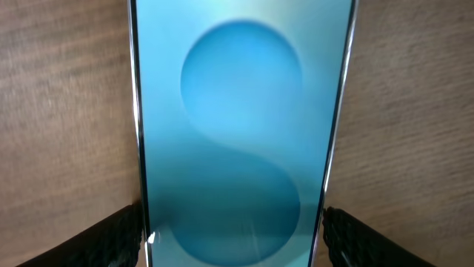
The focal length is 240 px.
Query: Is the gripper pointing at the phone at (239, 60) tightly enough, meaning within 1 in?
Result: no
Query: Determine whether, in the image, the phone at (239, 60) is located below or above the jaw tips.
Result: above
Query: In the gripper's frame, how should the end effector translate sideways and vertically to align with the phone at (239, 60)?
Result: right by 0.1 in; up by 2.4 in
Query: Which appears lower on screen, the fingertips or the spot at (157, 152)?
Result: the fingertips
